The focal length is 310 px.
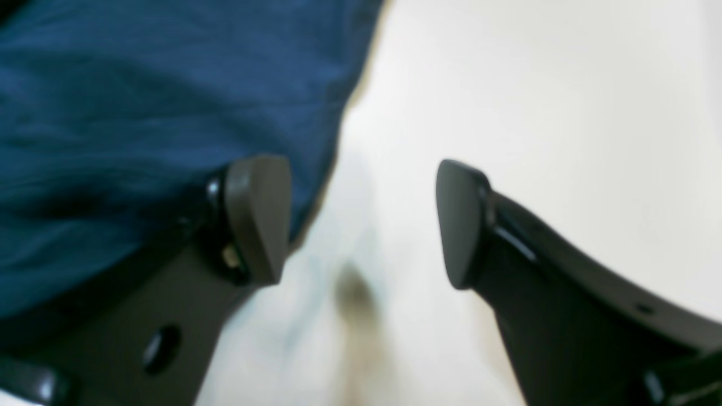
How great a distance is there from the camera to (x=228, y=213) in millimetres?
78

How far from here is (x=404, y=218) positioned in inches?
6.18

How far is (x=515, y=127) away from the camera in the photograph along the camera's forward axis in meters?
0.159

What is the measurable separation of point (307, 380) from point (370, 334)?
37 millimetres

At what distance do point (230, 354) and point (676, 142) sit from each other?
0.805 ft

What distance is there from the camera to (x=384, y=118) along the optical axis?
6.42 inches

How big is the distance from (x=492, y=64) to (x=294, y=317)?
0.166 metres

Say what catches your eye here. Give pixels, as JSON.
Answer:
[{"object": "t-shirt", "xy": [141, 112]}]

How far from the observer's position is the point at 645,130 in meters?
0.155

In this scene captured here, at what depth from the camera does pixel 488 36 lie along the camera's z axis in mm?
167

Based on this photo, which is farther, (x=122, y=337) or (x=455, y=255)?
(x=455, y=255)

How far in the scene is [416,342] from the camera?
0.146 meters

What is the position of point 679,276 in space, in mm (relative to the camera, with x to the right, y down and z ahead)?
(151, 35, 145)

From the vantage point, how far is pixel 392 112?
16.3cm

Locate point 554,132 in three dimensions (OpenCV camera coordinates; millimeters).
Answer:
(99, -37, 158)

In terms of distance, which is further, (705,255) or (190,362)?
(705,255)

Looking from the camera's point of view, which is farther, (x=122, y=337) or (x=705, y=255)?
(x=705, y=255)
